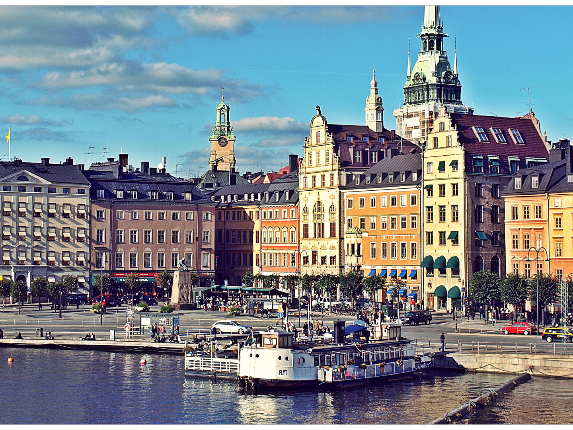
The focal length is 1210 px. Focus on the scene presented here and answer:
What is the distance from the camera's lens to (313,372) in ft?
256

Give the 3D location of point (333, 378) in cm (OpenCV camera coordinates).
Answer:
(299, 1047, 7786)

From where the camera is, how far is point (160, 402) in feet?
233

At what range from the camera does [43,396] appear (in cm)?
7286

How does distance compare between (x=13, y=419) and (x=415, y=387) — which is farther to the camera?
(x=415, y=387)

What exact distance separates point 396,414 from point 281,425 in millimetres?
7341

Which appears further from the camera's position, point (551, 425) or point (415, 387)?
point (415, 387)

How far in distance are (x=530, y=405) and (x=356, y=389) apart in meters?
12.1

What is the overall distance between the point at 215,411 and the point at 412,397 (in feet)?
42.7

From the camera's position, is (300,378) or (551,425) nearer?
(551,425)

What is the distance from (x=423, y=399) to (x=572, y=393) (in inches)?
361

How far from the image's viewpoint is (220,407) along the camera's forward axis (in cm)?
7022

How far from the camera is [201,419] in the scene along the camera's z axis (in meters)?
65.9

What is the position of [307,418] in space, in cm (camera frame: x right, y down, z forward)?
(118, 1129, 6735)

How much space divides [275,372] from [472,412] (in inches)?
561

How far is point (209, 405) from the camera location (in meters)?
70.3

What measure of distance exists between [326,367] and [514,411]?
561 inches

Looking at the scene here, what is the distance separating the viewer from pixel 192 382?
7944cm

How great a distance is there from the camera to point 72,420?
213 feet

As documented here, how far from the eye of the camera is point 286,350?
7706 centimetres

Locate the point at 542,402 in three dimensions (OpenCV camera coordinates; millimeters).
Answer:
(14933, 10951, 71388)
